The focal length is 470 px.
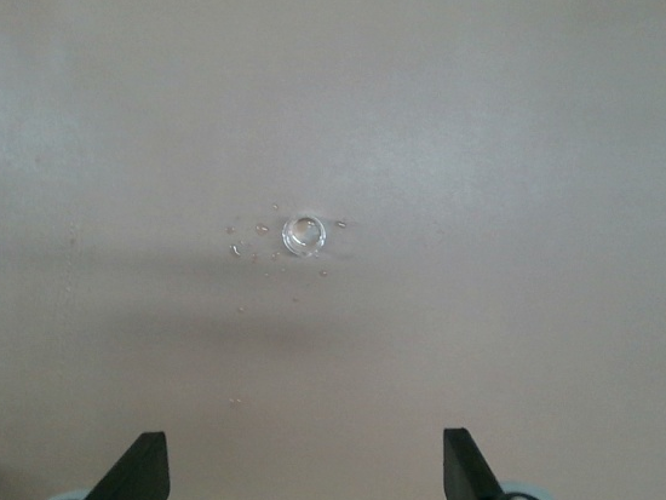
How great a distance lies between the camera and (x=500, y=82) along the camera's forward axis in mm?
607

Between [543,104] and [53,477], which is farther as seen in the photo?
[53,477]

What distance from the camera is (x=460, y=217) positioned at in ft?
2.049

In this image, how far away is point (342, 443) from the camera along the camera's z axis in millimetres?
658

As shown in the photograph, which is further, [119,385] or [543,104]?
[119,385]

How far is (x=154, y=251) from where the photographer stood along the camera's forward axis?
0.631 metres

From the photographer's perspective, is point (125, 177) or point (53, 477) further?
point (53, 477)

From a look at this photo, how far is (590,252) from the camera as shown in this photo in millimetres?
628

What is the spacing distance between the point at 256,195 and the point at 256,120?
96 mm

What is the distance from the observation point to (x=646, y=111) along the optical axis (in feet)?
2.000

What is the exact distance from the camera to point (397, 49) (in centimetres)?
60.3

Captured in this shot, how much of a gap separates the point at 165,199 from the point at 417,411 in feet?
1.481

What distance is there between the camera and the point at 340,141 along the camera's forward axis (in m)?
0.615

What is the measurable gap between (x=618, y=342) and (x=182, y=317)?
0.605 m

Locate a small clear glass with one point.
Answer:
[304,233]

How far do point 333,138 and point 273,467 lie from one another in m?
0.469

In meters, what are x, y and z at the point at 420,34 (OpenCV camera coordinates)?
(0.112, -0.274, 0.602)

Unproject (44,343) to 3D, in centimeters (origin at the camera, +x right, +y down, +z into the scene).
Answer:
(-40.1, 13.0, 64.6)
